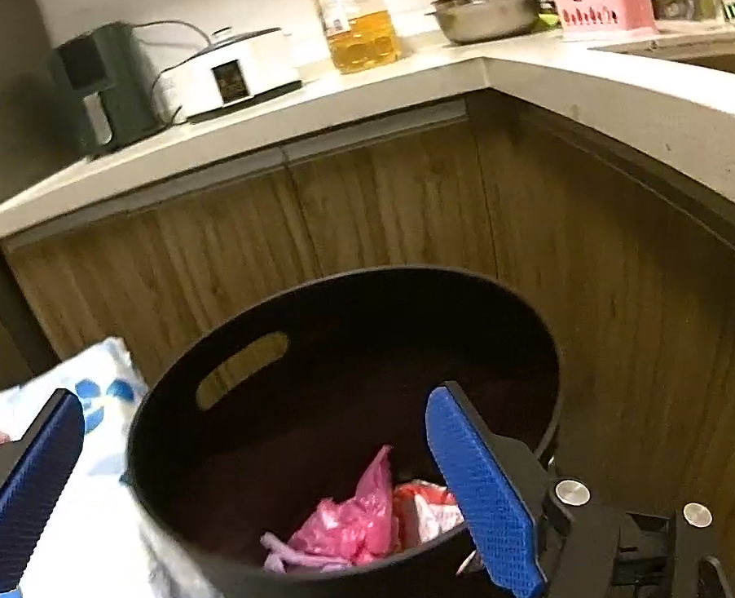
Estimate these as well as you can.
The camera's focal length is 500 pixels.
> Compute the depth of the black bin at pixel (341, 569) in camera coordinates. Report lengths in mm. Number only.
149
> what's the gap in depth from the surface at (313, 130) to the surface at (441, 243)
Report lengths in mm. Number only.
113
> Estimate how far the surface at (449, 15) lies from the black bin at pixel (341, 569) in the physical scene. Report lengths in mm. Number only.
1090
